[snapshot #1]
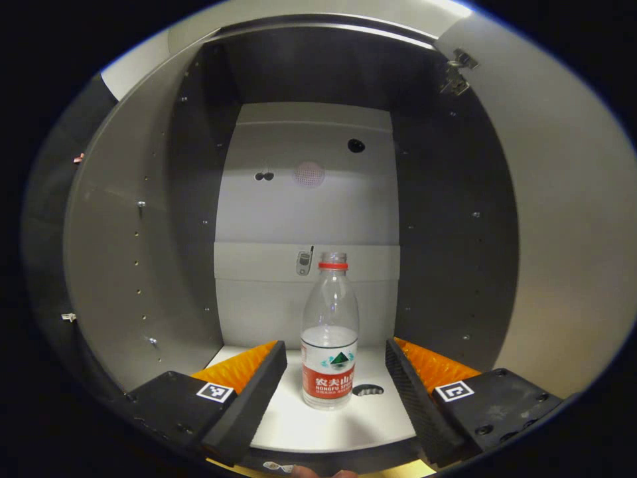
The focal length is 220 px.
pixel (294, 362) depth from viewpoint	0.33m
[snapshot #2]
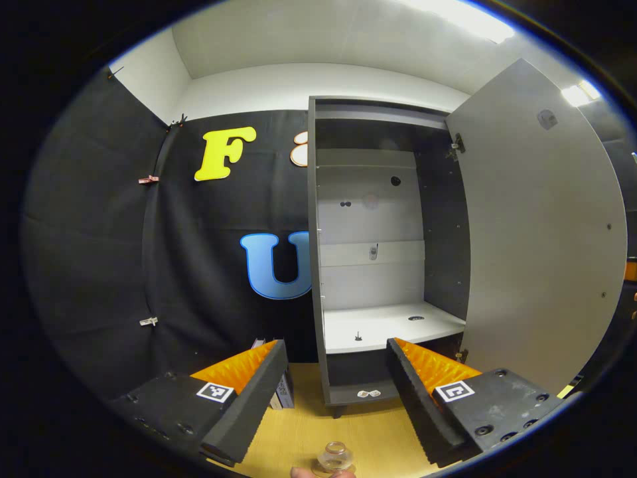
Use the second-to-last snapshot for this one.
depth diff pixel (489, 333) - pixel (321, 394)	-0.04m
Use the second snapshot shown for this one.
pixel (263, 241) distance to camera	0.85m
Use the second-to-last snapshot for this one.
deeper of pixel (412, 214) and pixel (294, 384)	Pixel (412, 214)
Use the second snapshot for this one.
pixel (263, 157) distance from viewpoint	0.87m
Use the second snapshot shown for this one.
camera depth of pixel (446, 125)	0.43m
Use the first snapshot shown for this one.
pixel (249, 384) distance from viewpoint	0.08m
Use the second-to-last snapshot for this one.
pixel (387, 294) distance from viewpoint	0.39m
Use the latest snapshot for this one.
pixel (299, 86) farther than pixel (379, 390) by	0.48m
